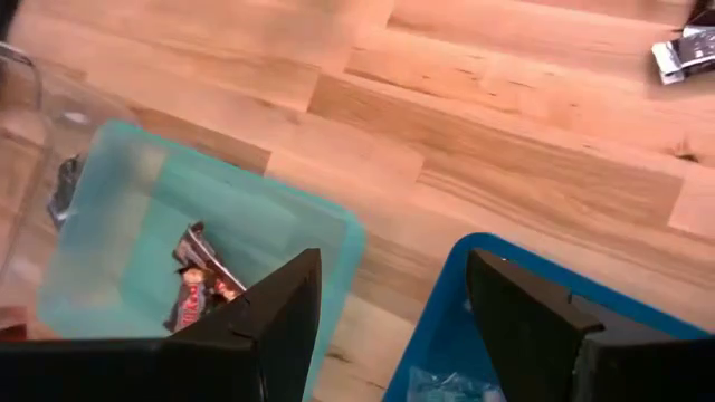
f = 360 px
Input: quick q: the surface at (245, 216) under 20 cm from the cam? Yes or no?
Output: no
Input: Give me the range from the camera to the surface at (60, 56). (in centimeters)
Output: It's roughly 44 cm from the lens.
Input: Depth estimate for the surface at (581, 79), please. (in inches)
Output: That's 10 in.
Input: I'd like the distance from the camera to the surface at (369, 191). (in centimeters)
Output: The depth is 31 cm.
